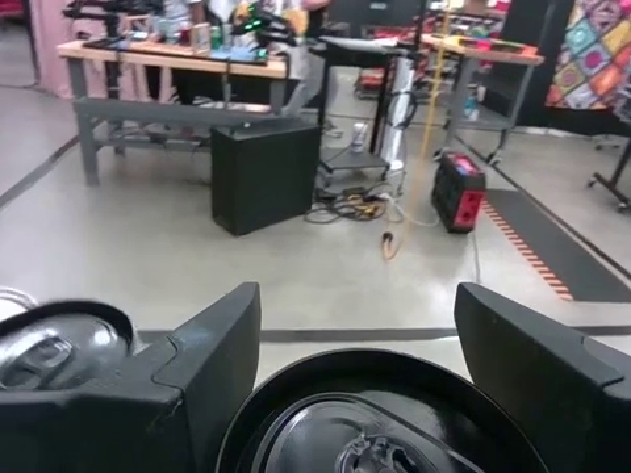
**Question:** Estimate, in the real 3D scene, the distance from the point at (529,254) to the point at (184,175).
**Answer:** 2.31 meters

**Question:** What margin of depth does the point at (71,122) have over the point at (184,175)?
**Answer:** 0.58 meters

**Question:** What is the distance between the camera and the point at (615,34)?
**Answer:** 4.51 meters

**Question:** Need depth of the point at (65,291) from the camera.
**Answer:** 1.86 meters

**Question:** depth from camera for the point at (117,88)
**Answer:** 2.69 meters

